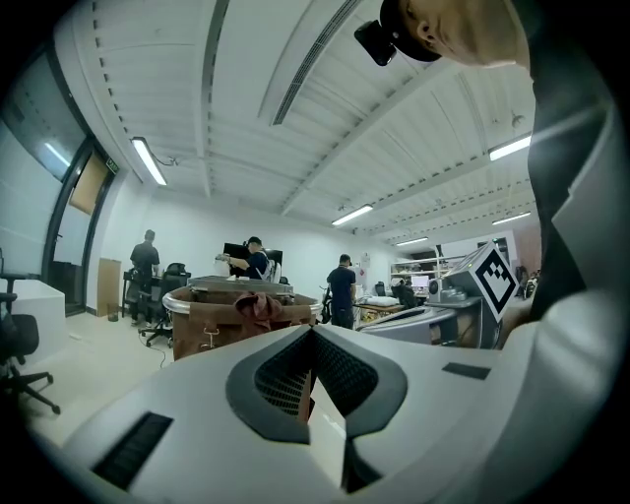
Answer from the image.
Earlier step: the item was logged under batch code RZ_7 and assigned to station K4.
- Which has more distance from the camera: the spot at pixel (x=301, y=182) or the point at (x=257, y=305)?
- the spot at pixel (x=301, y=182)
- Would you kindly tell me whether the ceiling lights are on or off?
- They are on.
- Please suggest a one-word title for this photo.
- Workshop
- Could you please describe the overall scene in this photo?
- This is a fisheye view of a bright indoor workspace with white walls and a white ceiling fitted with strip lights. Several people in dark clothing are standing around the room, and one person is very close to the camera at the upper right. A pale gripper with dark, textured fingers fills the foreground, with a brown tub-like container and office chairs beyond it.
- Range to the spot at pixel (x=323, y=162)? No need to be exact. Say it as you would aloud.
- two hundred twenty centimetres
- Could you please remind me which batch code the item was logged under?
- The item was logged under batch code RZ_7.
